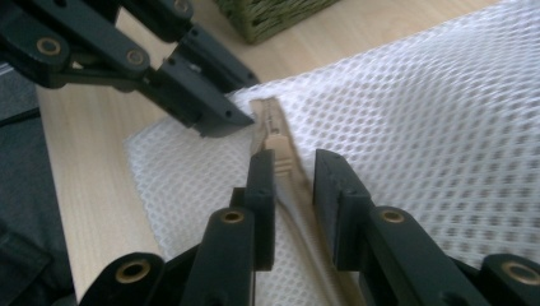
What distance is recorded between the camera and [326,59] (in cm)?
18.9

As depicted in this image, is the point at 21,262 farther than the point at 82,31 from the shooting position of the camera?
Yes

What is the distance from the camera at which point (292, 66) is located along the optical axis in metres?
0.190

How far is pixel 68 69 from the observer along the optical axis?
3.11 inches

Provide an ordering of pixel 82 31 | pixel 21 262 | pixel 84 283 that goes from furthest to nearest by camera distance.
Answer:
pixel 21 262 > pixel 84 283 > pixel 82 31

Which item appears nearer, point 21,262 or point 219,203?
point 219,203

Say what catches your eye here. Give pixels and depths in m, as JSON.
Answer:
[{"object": "beige zipper strip", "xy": [277, 137], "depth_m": 0.098}]

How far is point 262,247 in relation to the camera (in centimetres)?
7.1

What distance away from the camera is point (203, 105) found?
0.320 ft

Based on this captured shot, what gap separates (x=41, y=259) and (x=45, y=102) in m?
0.143

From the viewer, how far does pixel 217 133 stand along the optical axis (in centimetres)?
11.3

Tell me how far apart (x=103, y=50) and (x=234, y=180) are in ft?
0.207

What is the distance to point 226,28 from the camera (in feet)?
0.679

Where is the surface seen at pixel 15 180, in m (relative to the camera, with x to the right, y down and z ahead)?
(-0.243, 0.025, 0.263)

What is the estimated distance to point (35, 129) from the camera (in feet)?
0.908

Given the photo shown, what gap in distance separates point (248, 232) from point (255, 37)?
162 millimetres

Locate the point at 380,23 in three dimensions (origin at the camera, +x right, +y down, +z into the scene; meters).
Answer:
(0.079, -0.093, 0.195)

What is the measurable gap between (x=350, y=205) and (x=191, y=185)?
74 millimetres
